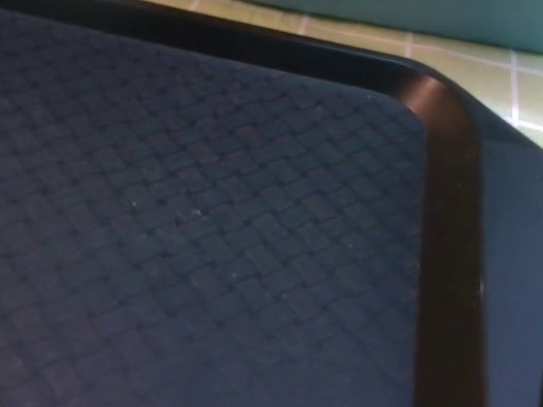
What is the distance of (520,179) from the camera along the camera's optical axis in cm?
26.6

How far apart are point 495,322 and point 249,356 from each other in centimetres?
6.4

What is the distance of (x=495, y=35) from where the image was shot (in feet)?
1.189

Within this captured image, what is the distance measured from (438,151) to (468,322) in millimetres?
83

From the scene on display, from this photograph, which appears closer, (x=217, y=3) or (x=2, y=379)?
(x=2, y=379)

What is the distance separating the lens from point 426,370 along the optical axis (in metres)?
0.232

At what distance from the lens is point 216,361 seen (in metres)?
0.229

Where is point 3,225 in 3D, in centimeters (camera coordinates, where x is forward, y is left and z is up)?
(25.2, 7.6, -0.6)

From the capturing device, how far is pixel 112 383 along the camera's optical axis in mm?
220

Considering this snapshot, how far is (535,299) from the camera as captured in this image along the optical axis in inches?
9.26

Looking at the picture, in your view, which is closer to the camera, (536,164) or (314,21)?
(536,164)

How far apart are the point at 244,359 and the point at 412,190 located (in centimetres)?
8.9

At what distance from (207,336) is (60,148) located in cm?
8.3

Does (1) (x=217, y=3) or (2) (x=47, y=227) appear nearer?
(2) (x=47, y=227)

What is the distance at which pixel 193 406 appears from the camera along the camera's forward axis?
8.60 inches

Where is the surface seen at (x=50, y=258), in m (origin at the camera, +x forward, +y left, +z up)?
(0.245, 0.061, -0.015)

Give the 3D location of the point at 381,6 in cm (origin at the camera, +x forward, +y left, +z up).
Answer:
(35.5, -4.5, 8.1)

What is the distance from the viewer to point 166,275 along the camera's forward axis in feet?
0.808

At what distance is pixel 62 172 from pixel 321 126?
89 millimetres

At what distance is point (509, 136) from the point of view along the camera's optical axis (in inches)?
11.14

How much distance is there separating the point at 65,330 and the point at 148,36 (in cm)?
13.3
